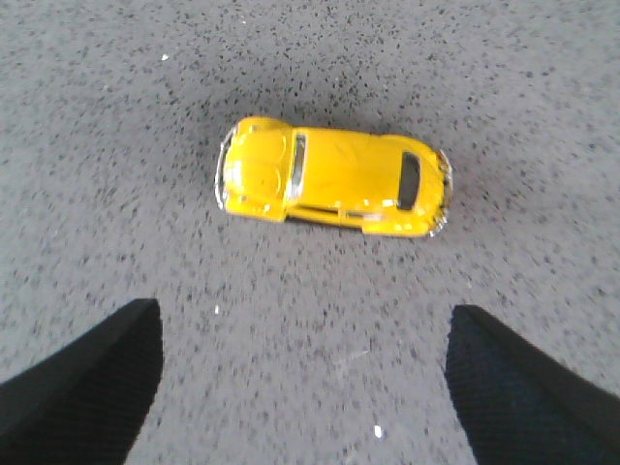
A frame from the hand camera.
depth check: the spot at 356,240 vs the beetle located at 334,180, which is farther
The spot at 356,240
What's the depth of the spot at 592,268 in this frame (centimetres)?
23.4 cm
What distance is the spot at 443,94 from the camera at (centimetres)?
24.6 cm
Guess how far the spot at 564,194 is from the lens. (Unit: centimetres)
23.8 cm
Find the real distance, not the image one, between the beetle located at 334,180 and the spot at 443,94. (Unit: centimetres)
8.4 cm
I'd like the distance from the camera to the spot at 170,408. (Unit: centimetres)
23.4 cm
